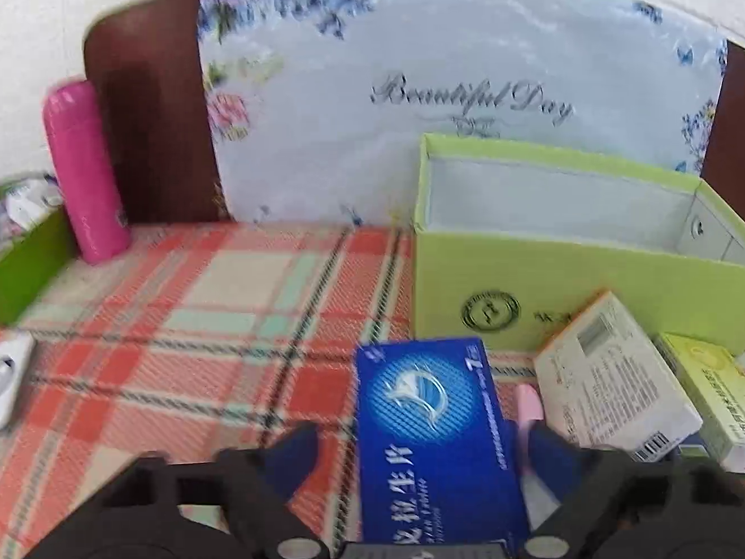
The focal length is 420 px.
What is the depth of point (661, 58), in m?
0.275
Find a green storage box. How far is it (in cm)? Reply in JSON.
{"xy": [519, 256], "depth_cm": 22.6}
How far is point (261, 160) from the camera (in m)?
0.359
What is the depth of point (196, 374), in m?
0.249
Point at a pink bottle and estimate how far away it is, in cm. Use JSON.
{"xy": [77, 172], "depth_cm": 28.8}
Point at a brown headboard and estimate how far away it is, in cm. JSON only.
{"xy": [181, 185], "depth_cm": 37.6}
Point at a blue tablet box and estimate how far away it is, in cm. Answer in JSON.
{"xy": [438, 476], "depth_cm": 13.9}
